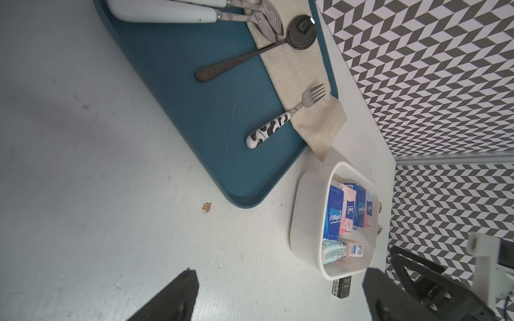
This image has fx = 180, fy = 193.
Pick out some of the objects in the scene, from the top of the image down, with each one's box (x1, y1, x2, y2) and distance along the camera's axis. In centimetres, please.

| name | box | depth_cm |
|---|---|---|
| blue tray | [93, 0, 306, 208] | 20.0 |
| beige cloth napkin | [247, 0, 346, 162] | 27.3 |
| spoon with white handle | [107, 0, 278, 43] | 14.2 |
| black spoon | [195, 15, 317, 82] | 26.8 |
| fork with spotted handle | [246, 84, 326, 149] | 30.6 |
| white plastic container | [290, 162, 379, 280] | 26.4 |
| blue tissue pack | [344, 183, 367, 228] | 35.0 |
| pink tissue pack | [339, 184, 356, 235] | 30.3 |
| blue tissue pack | [323, 185, 343, 241] | 27.1 |

